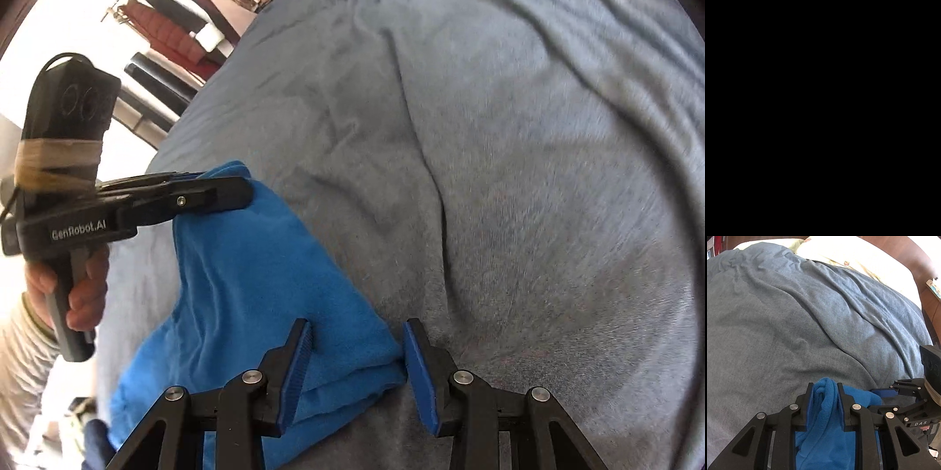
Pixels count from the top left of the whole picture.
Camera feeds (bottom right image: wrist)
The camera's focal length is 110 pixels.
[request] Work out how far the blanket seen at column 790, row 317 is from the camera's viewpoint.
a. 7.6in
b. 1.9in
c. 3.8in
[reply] a
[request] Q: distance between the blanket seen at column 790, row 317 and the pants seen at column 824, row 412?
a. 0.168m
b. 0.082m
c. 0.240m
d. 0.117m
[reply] a
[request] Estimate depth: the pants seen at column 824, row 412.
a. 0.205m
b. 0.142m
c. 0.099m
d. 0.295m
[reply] c
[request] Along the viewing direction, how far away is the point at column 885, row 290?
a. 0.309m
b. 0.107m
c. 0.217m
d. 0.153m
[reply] a
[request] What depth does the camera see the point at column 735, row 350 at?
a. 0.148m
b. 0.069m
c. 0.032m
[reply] a
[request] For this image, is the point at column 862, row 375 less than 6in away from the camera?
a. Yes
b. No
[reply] b
